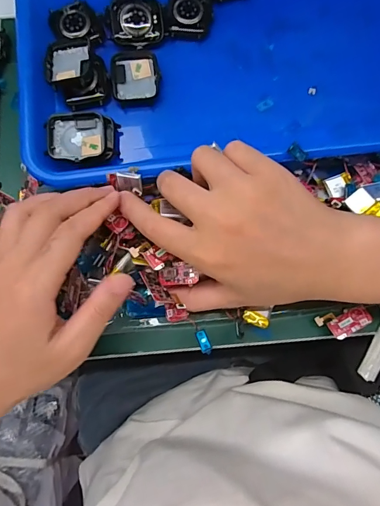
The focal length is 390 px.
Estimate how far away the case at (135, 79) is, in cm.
31.3
